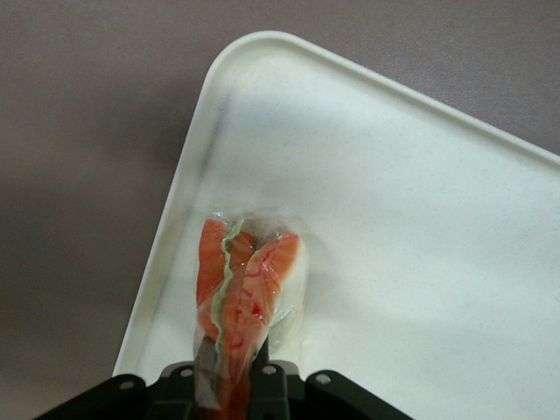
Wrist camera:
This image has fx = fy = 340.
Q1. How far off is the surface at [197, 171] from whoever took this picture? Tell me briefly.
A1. About 19 cm.

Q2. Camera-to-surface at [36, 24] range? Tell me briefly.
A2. Depth: 18 cm.

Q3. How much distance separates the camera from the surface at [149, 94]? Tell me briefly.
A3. I'd estimate 18 cm.

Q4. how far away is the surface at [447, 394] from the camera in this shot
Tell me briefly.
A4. Maybe 22 cm.

